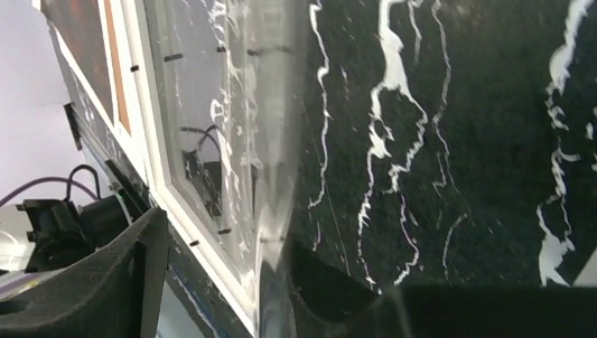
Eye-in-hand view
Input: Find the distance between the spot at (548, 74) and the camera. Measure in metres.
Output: roughly 0.122 m
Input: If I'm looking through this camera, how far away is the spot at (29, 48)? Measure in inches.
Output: roughly 28.6 in
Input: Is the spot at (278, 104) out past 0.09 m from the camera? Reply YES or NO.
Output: YES
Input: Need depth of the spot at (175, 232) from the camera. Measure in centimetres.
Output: roughly 49.1 cm
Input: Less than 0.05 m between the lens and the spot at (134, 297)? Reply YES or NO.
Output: NO
